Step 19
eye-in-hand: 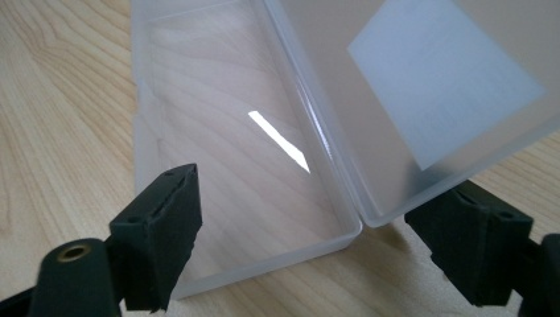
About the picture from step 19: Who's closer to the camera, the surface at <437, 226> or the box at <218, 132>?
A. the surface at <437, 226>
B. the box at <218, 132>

A.

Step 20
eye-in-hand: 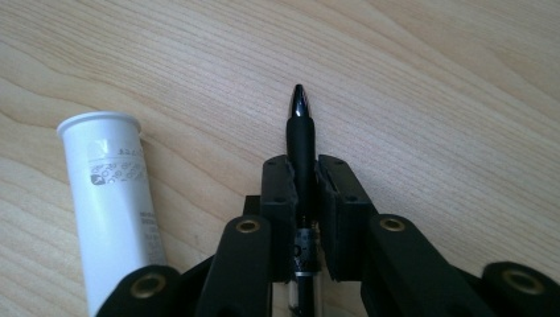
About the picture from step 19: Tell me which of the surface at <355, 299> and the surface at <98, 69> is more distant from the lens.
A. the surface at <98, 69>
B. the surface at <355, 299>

A.

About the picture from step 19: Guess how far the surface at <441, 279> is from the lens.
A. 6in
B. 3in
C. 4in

C.

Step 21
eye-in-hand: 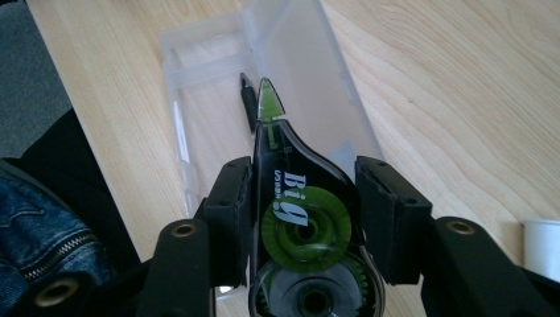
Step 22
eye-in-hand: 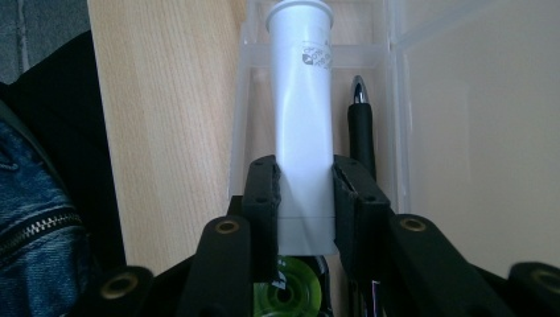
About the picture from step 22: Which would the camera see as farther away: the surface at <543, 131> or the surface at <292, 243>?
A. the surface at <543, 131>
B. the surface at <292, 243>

A.

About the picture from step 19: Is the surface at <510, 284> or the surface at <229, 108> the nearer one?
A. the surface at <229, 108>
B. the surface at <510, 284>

B.

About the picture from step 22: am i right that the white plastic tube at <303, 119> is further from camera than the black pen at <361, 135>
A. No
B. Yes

A.

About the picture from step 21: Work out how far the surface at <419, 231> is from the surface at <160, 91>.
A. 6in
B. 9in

B.

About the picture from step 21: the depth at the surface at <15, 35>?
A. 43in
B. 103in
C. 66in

A.

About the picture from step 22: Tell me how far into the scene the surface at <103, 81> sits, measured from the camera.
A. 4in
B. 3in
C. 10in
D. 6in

D.

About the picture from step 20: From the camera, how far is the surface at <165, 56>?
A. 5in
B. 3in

A.

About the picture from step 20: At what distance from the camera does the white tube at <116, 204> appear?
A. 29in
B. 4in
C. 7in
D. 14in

B.

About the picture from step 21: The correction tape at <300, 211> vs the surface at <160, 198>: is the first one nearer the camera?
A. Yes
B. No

A.

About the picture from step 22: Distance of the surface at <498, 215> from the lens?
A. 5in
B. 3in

A.

